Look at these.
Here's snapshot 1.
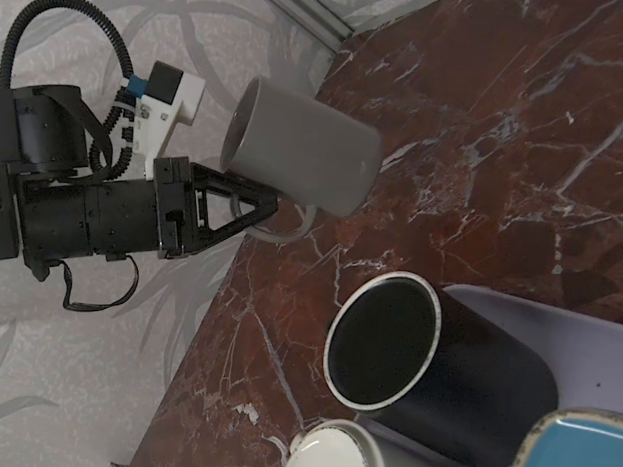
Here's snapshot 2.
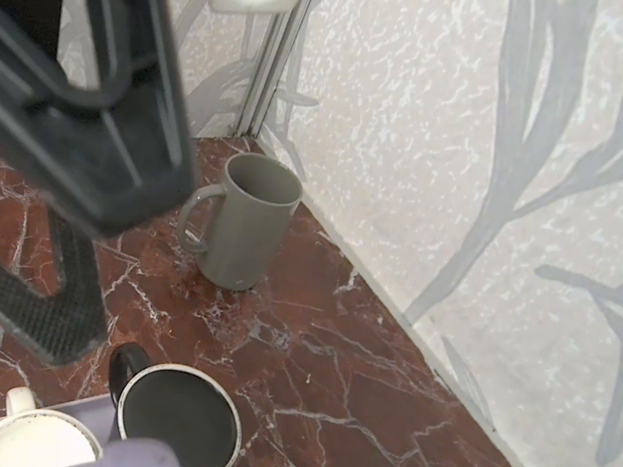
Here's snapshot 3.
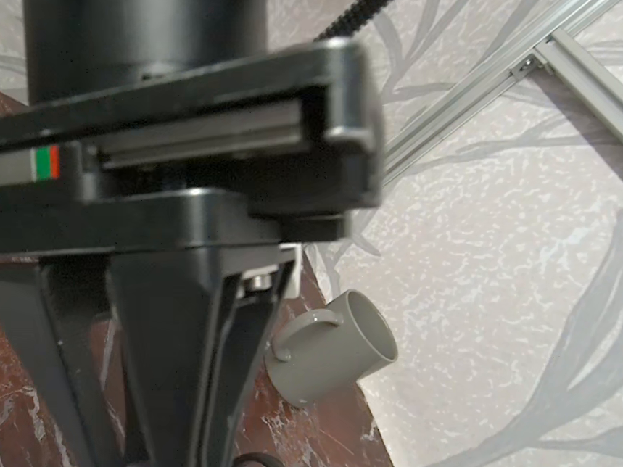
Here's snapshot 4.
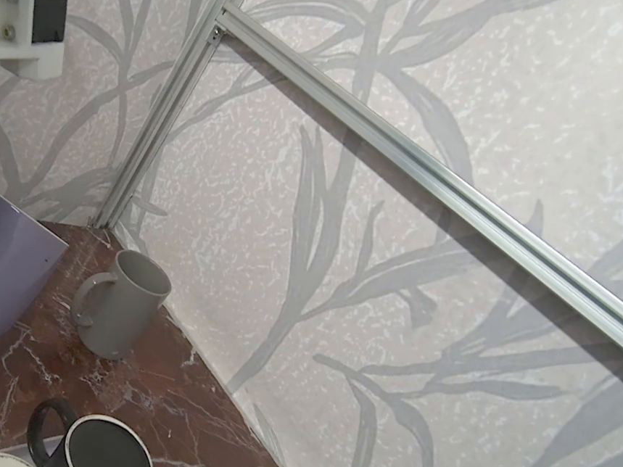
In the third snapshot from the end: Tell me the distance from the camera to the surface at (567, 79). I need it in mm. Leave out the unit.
538
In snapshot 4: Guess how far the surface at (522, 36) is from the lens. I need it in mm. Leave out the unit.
659
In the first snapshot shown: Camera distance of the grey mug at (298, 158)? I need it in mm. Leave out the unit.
403
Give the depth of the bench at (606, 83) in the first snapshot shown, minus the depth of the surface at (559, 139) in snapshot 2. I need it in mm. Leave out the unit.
-126
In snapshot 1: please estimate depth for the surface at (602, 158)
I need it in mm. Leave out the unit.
388
